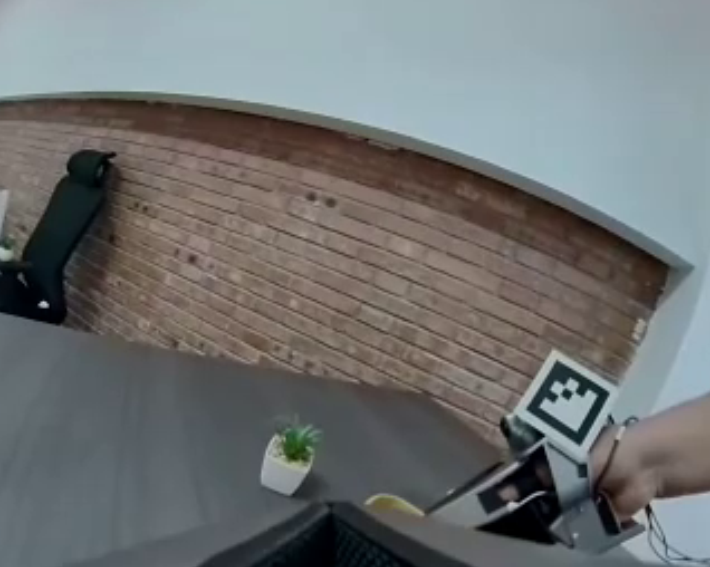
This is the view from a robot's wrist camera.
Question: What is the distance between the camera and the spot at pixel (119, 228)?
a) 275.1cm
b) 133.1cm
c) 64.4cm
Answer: b

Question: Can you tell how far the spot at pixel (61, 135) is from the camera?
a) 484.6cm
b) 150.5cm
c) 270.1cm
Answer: b

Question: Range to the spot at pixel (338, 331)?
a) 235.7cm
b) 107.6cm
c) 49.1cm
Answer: b

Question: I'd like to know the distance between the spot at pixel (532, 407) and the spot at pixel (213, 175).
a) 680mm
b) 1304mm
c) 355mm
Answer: b

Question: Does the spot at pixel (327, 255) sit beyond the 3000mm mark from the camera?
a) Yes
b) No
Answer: b

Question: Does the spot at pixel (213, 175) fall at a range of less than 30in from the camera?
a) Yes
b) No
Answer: b

